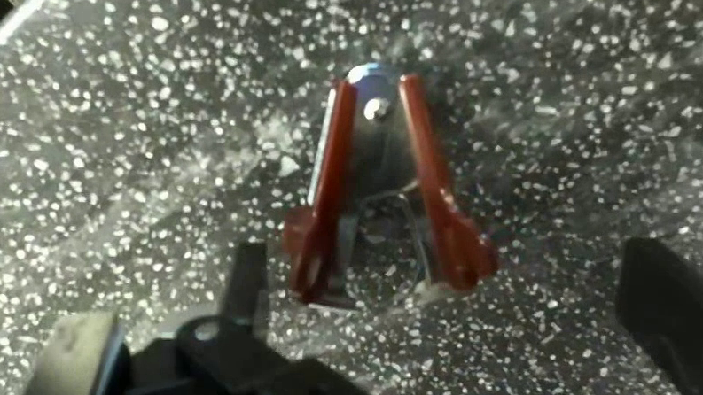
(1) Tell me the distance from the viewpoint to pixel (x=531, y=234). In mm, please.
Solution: 193mm.
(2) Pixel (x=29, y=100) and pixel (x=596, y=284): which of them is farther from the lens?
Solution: Pixel (x=596, y=284).
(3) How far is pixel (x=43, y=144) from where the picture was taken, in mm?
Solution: 161mm.
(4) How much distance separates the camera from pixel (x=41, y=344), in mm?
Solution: 194mm.
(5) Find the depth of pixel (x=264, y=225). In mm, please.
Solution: 181mm.
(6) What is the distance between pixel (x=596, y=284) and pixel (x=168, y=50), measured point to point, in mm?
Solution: 146mm.
